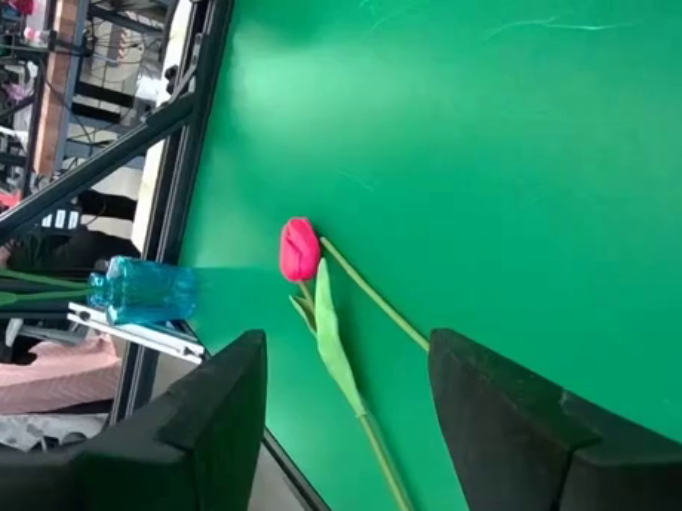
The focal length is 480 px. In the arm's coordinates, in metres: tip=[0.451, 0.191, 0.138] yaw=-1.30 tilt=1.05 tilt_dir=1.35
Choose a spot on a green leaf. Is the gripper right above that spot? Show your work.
Green leaf: at (326, 317)
Where the gripper would land: (630, 325)
Gap right in the picture ≈ -0.165 m
Gap up in the picture ≈ -0.003 m
Picture right, in the arm's axes = (cos(yaw), sin(yaw)) = (cos(-1.30), sin(-1.30)) = (0.267, -0.964)
Picture up, in the arm's axes = (-sin(yaw), cos(yaw)) = (0.964, 0.267)
Move = gap right × picture right + gap up × picture up = -0.165 × (0.267, -0.964) + (-0.003) × (0.964, 0.267) = (-0.047, 0.158) m
Target = tip + move = (0.451, 0.191) + (-0.047, 0.158) = (0.404, 0.349) m
Distance to move = √((-0.047)² + 0.158²) = 0.165 m
Lined up (within 0.02 m)? 0.165 ≥ 0.02, so no
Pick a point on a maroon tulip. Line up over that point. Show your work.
Maroon tulip: at (300, 254)
Where the gripper would land: (630, 325)
Gap right in the picture ≈ -0.193 m
Gap up in the picture ≈ 0.039 m
Picture right, in the arm's axes = (cos(yaw), sin(yaw)) = (cos(-1.30), sin(-1.30)) = (0.267, -0.964)
Picture up, in the arm's axes = (-sin(yaw), cos(yaw)) = (0.964, 0.267)
Move = gap right × picture right + gap up × picture up = -0.193 × (0.267, -0.964) + 0.039 × (0.964, 0.267) = (-0.014, 0.196) m
Target = tip + move = (0.451, 0.191) + (-0.014, 0.196) = (0.437, 0.387) m
Distance to move = √((-0.014)² + 0.196²) = 0.196 m
Lined up before the move (within 0.02 m)? 0.196 ≥ 0.02, so no
